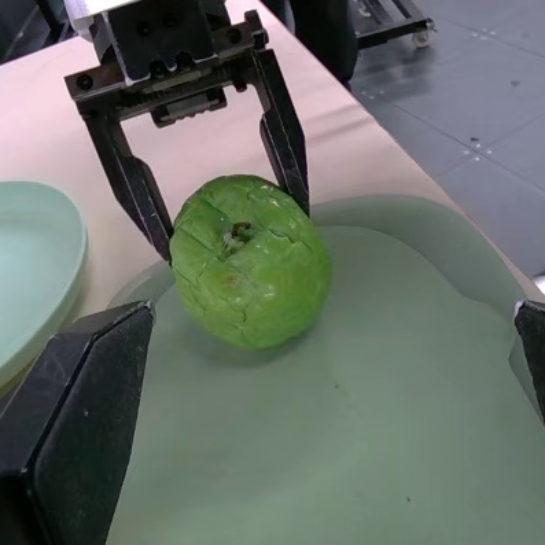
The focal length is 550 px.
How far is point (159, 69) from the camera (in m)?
0.200
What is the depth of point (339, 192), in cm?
30.8
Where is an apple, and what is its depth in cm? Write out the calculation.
Position in the image: (253, 267)
Opposite edges: (194, 194), (301, 332)
Span in the image = √((301 - 194)² + (332 - 194)²) = 175 px
Physical span ≈ 7.4 cm
Depth = focal length × physical span / span in the image = 550 × 7.4 / 175 = 23.3 cm
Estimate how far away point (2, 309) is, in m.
0.307
